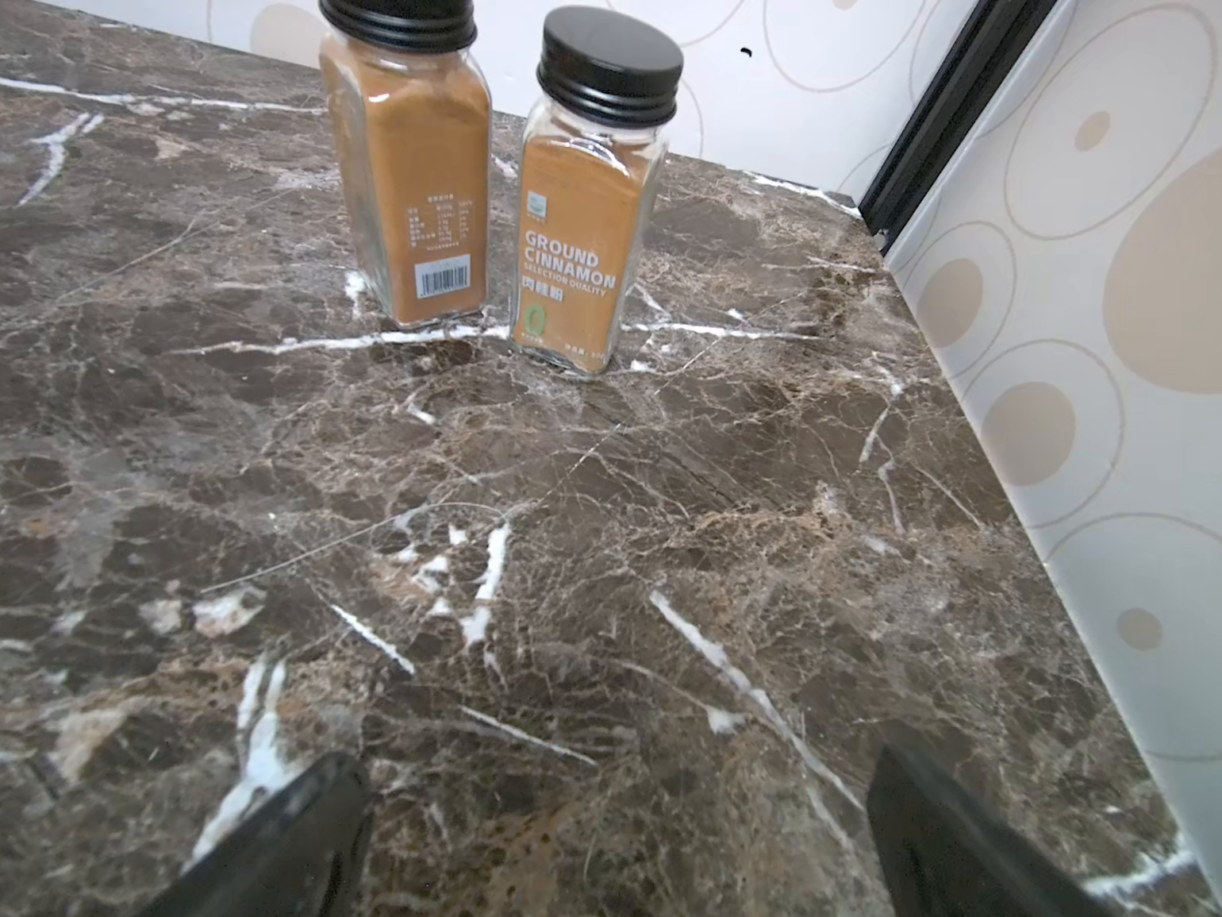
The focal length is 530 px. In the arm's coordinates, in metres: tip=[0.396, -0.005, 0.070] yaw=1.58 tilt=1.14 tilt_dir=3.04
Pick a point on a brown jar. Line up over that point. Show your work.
Brown jar: at (609, 67)
Where the gripper would land: (570, 822)
Offset right in the picture ≈ -0.018 m (as if seen from straight overhead; perspective puts the point's pixel right of the landing spot)
Offset up in the picture ≈ 0.151 m
Picture right, in the arm's axes = (cos(yaw), sin(yaw)) = (cos(1.58), sin(1.58)) = (-0.009, 1.000)
Picture up, in the arm's axes = (-sin(yaw), cos(yaw)) = (-1.000, -0.009)
Move = offset right · picture right + offset up · picture up = -0.018 · (-0.009, 1.000) + 0.151 · (-1.000, -0.009) = (-0.151, -0.019) m
Target = tip + move = (0.396, -0.005) + (-0.151, -0.019) = (0.245, -0.024) m
Distance to move = √((-0.151)² + (-0.019)²) = 0.152 m
Lined up to begin with (within 0.02 m)? 0.152 ≥ 0.02, so no
